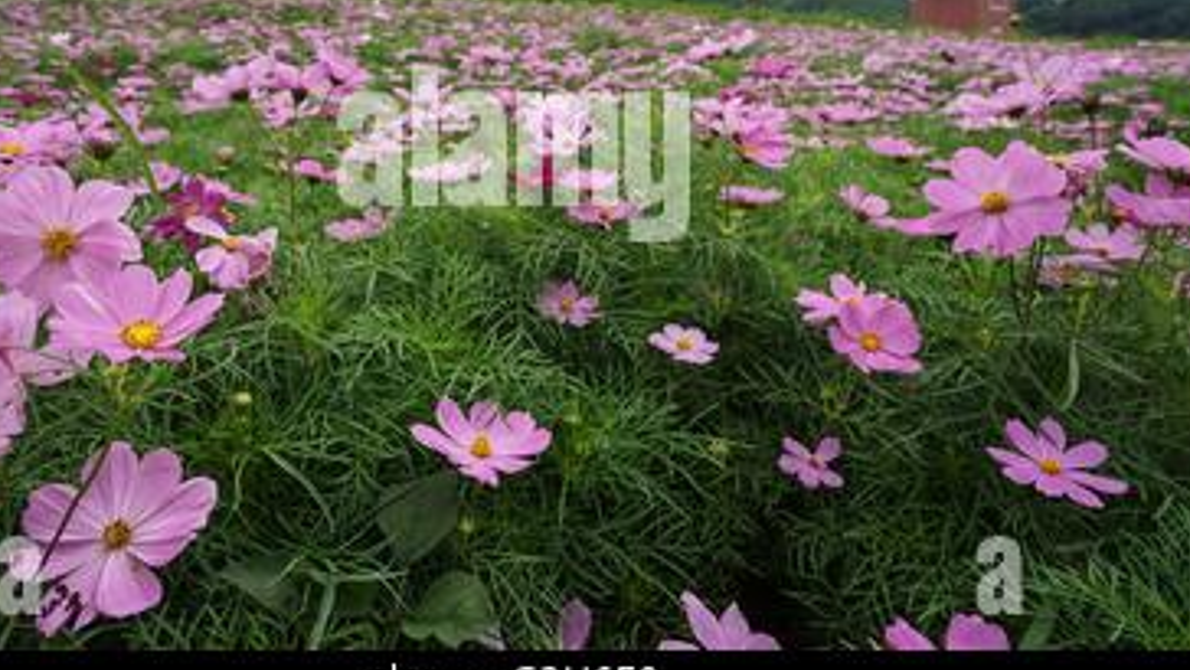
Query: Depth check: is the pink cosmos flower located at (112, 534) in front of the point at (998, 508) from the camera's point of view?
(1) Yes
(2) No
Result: 1
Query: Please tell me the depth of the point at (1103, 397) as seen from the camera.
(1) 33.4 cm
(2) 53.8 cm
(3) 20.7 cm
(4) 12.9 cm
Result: 2
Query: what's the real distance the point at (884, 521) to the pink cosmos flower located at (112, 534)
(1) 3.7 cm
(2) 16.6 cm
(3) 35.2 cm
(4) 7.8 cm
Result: 3
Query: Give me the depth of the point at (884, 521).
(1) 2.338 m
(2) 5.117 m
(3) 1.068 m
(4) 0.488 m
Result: 4
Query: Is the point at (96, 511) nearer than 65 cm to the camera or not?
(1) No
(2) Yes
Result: 2
